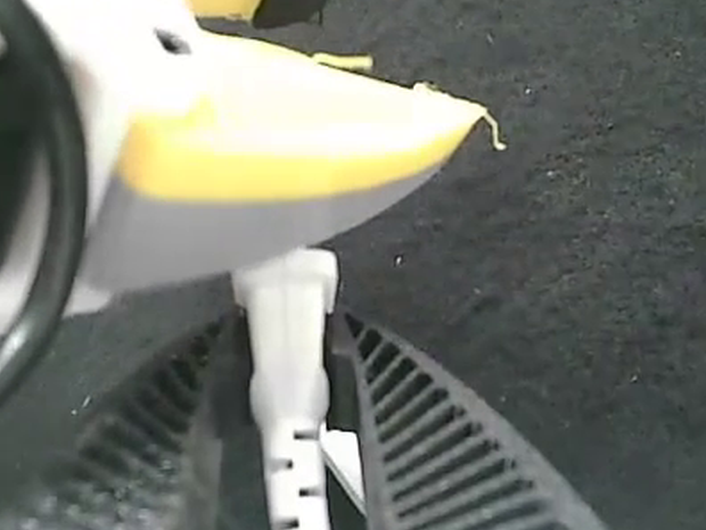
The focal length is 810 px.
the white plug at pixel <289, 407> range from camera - 12 cm.
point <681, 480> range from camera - 18 cm.
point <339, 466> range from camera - 17 cm.
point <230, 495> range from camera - 18 cm.
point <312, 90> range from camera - 10 cm.
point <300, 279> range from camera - 12 cm.
